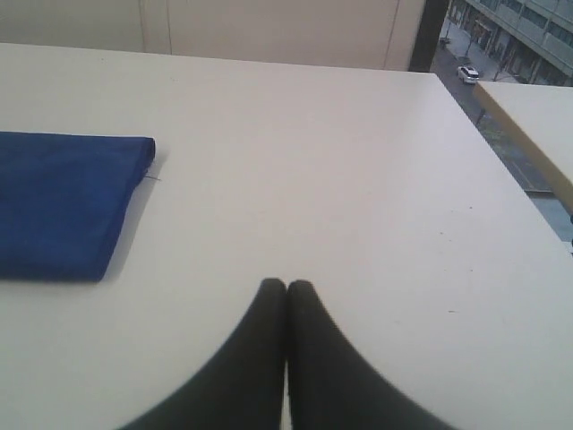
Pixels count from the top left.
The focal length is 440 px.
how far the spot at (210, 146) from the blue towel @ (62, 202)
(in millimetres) 165
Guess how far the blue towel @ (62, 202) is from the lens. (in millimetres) 370
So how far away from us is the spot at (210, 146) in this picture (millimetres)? 484
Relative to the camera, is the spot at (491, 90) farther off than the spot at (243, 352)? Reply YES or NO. YES
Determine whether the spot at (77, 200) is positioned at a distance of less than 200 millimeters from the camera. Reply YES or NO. NO
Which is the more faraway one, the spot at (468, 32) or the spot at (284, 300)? spot at (468, 32)
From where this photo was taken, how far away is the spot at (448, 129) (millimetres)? 562
